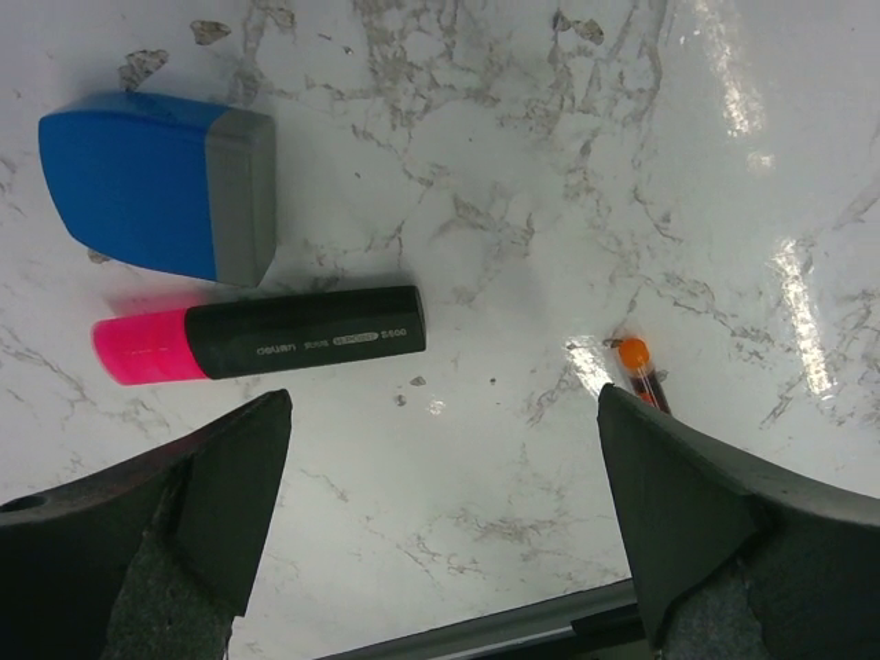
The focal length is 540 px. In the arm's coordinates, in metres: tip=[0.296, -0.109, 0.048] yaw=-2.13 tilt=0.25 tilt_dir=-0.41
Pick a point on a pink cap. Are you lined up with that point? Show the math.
Pink cap: at (142, 349)
Where the gripper would land: (447, 318)
Offset right in the picture ≈ -0.096 m
Offset up in the picture ≈ -0.001 m
Picture right, in the arm's axes = (cos(yaw), sin(yaw)) = (cos(-2.13), sin(-2.13)) = (-0.531, -0.848)
Picture up, in the arm's axes = (-sin(yaw), cos(yaw)) = (0.848, -0.531)
Move = offset right * picture right + offset up * picture up = -0.096 * (-0.531, -0.848) + (-0.001) * (0.848, -0.531) = (0.050, 0.082) m
Target = tip + move = (0.296, -0.109) + (0.050, 0.082) = (0.346, -0.027) m
Distance to move = sqrt(0.050^2 + 0.082^2) = 0.096 m
Lined up (within 0.02 m)? 0.096 >= 0.02, so no
